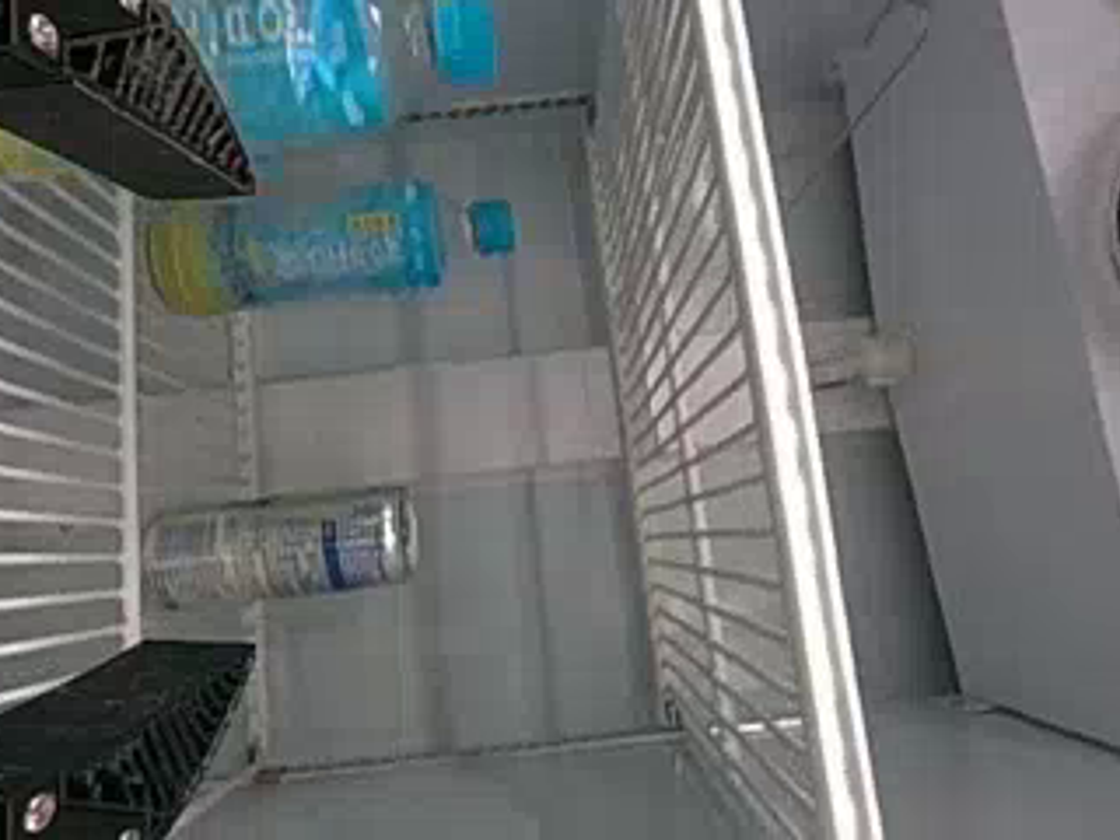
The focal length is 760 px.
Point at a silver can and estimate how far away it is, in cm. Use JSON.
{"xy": [323, 544], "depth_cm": 37.6}
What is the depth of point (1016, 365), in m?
0.412
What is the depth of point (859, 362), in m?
0.521
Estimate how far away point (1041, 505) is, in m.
0.405
